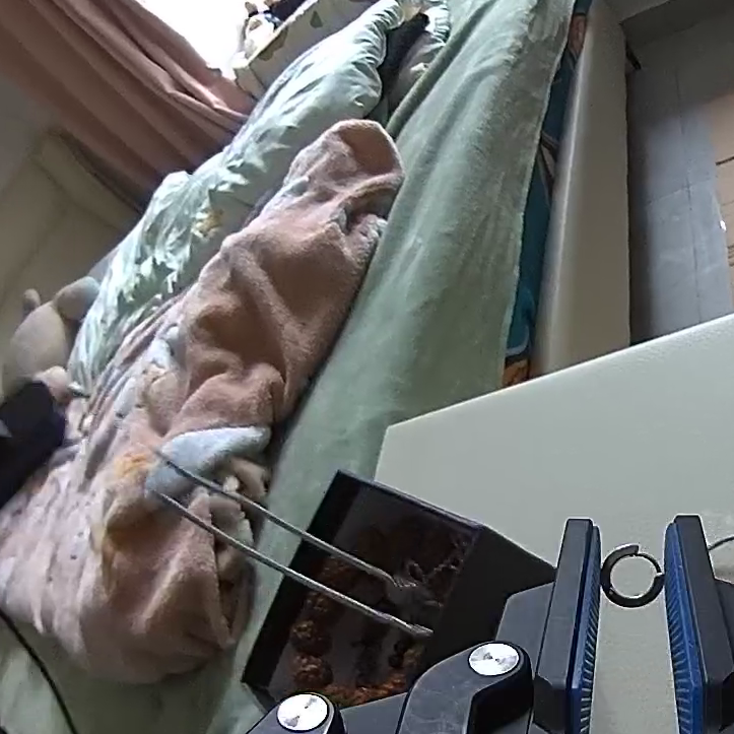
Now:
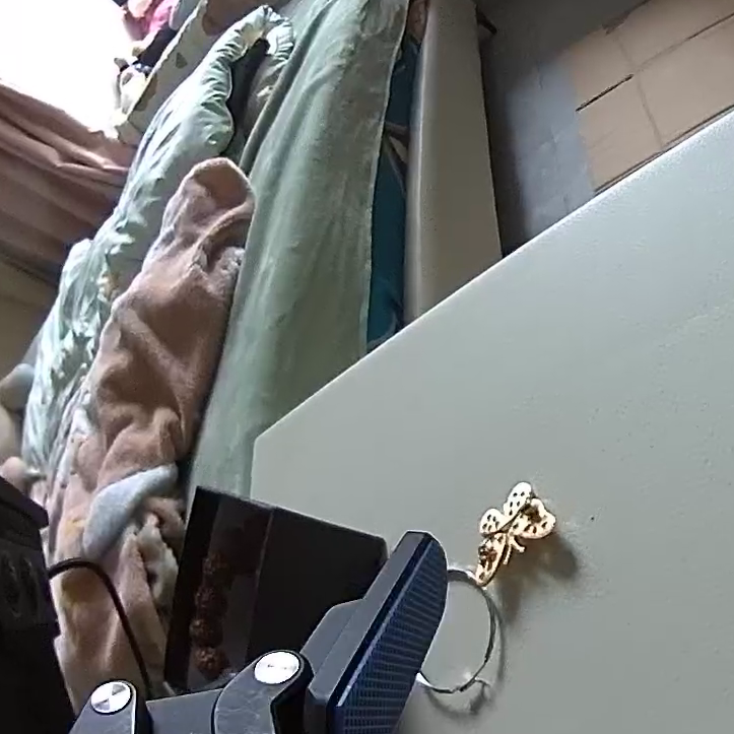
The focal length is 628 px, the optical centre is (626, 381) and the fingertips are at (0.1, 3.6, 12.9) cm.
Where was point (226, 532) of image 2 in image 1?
[362, 528]
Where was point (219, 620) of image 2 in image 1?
[330, 628]
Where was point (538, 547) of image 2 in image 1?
out of view
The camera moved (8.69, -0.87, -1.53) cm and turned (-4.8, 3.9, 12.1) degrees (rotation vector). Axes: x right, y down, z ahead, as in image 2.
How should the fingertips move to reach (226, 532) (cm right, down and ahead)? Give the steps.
Same point in image 1: (362, 528)
Lens distortion: too large to triangulate
Estimated depth ≈ 27.0 cm
Right of the camera ≈ -20.7 cm
Down from the camera ≈ 7.8 cm
From the fingertips = (right, down, depth) - fingertips = (-20.7, 7.8, 27.0) - (0.1, 3.6, 12.9) = (-20.8, 4.2, 14.1) cm
Is that point where the fingertips would close? no
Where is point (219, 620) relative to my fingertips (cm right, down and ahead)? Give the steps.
Same point in image 1: (330, 628)
Lens distortion: too large to triangulate
Estimated depth ≈ 25.4 cm
Right of the camera ≈ -20.8 cm
Down from the camera ≈ 12.3 cm
From the fingertips = (right, down, depth) - fingertips = (-20.8, 12.3, 25.4) - (0.1, 3.6, 12.9) = (-20.9, 8.7, 12.5) cm
Is that point where the fingertips would close? no
